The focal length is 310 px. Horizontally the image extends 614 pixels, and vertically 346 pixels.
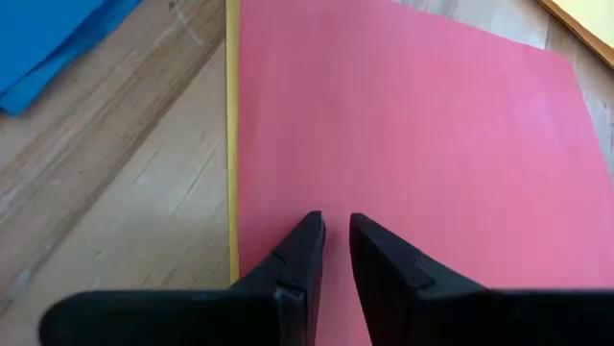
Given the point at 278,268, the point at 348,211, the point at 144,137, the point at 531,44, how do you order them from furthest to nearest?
1. the point at 531,44
2. the point at 348,211
3. the point at 144,137
4. the point at 278,268

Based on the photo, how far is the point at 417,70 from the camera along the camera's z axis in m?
0.136

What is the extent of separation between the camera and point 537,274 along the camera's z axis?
135 mm

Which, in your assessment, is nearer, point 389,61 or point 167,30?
point 167,30

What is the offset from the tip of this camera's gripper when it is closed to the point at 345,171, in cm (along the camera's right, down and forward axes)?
(0.3, -2.1, 0.4)

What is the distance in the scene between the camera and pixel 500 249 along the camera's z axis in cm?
13.0

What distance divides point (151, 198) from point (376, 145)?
0.080 meters

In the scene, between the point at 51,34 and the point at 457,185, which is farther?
the point at 457,185

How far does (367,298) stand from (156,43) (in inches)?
3.75

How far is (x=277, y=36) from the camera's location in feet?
0.383

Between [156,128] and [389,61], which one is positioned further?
[389,61]

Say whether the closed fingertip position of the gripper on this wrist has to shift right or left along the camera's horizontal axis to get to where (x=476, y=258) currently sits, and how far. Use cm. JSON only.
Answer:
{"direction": "right", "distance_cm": 5.7}

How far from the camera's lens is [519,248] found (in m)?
0.134

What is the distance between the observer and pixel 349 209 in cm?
11.1

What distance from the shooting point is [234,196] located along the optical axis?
9.6 centimetres

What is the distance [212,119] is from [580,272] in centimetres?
17.6

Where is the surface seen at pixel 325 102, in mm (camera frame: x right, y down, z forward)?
(6, -28, 118)

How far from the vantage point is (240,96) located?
0.344ft

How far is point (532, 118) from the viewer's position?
154mm

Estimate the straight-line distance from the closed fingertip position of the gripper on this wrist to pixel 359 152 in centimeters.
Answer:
3.0

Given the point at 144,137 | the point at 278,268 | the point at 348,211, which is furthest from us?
the point at 348,211

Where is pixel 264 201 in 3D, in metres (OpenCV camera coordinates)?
(-0.015, 0.008, 0.100)

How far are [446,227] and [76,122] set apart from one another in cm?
12.8

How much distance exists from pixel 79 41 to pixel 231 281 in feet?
0.262

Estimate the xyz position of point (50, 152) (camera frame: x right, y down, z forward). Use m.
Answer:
(-0.066, -0.006, 0.078)

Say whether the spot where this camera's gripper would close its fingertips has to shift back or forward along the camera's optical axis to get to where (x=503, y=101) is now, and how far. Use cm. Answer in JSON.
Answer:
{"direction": "forward", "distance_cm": 4.0}

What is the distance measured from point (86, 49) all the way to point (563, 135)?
0.681 ft
